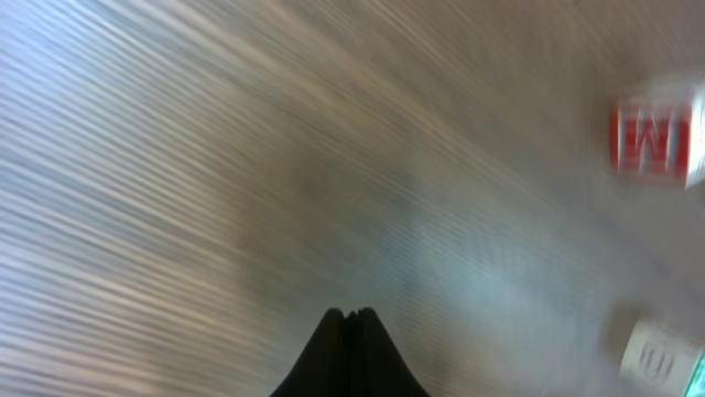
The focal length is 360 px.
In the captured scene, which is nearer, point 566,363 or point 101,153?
point 101,153

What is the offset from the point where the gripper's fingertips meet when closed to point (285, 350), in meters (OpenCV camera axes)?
(-0.023, 0.021, 0.033)

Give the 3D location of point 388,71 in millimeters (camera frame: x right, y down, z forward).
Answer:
(12, -43, 121)

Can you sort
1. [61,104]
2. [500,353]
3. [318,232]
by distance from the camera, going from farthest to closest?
[500,353]
[318,232]
[61,104]

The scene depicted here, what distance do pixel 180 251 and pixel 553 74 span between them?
15.8cm

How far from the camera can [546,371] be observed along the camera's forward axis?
19.1 centimetres

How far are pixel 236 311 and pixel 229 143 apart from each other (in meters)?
0.055

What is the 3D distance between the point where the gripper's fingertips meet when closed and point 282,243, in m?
0.039

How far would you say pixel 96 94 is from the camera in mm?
92

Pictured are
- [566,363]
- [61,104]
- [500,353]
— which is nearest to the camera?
[61,104]

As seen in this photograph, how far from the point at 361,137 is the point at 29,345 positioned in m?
0.114

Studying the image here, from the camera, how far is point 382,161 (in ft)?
0.417

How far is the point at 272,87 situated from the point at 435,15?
2.45 inches

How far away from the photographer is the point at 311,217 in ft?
0.399

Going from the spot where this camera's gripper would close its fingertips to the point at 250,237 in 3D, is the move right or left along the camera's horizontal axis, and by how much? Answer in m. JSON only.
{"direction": "left", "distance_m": 0.032}

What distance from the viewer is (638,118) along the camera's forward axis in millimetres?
153

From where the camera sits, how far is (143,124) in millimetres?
98

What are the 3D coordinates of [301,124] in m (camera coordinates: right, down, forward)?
(-0.017, -0.024, 0.114)

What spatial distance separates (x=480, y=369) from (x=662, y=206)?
139 millimetres

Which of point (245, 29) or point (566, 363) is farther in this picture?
point (566, 363)

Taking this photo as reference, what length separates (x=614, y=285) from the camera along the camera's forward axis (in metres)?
0.196

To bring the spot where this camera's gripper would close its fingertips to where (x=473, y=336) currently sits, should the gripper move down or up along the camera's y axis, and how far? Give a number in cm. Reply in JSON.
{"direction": "down", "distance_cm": 2.9}

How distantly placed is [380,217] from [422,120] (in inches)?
1.51

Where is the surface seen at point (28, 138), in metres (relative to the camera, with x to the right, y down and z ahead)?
(-0.082, -0.015, 0.089)

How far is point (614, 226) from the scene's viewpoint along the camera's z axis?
0.608 ft

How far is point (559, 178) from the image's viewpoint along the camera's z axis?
0.163 m

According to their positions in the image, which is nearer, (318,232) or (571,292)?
(318,232)
